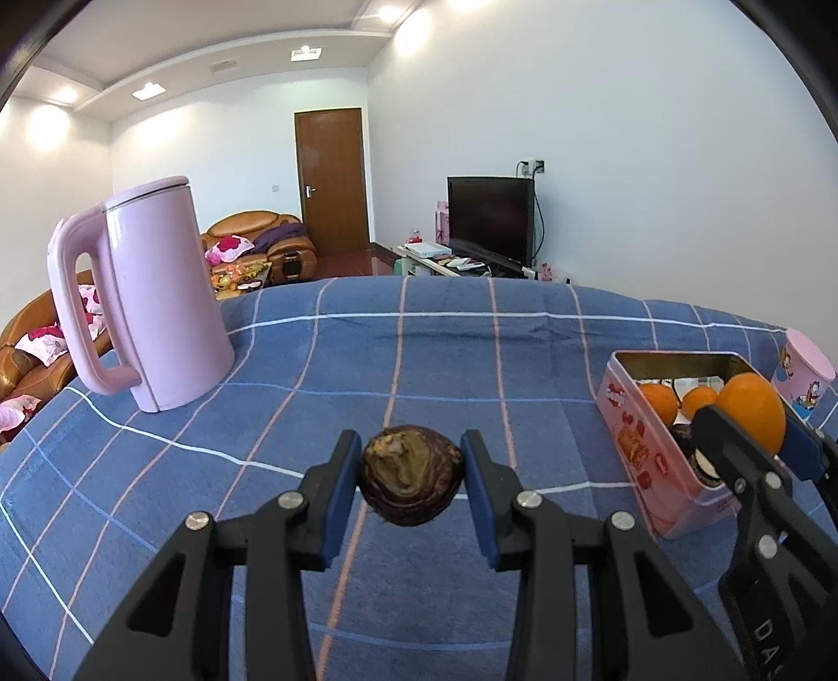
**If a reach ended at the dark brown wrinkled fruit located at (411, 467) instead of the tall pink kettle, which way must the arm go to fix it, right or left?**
Left

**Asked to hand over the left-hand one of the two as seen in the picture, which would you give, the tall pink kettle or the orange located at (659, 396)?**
The tall pink kettle

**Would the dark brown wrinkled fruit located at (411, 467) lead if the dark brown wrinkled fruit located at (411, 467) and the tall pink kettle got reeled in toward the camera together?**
Yes

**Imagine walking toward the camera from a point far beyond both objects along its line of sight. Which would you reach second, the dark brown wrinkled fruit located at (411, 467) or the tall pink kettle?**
The dark brown wrinkled fruit

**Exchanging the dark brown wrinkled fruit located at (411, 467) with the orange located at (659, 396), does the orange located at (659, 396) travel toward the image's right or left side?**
Left

